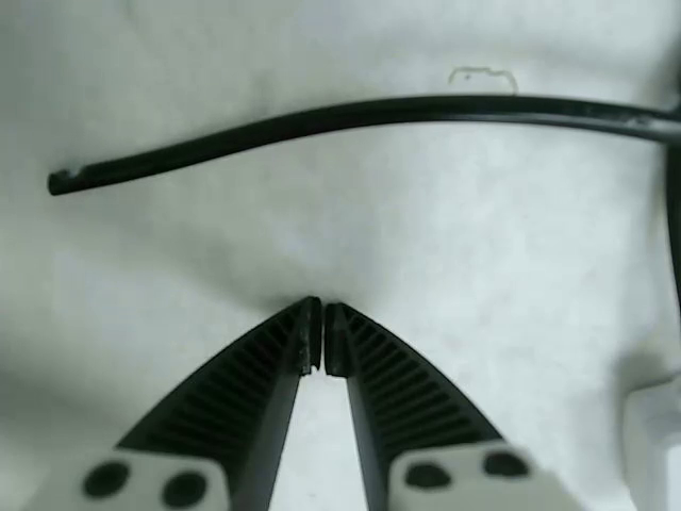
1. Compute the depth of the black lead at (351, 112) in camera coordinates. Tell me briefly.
Somewhere near 3.8 in.
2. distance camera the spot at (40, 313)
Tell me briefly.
About 5.0 in.
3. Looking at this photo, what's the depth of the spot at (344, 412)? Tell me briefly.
Roughly 5.4 in from the viewpoint.
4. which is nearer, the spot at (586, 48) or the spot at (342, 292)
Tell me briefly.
The spot at (586, 48) is closer to the camera.
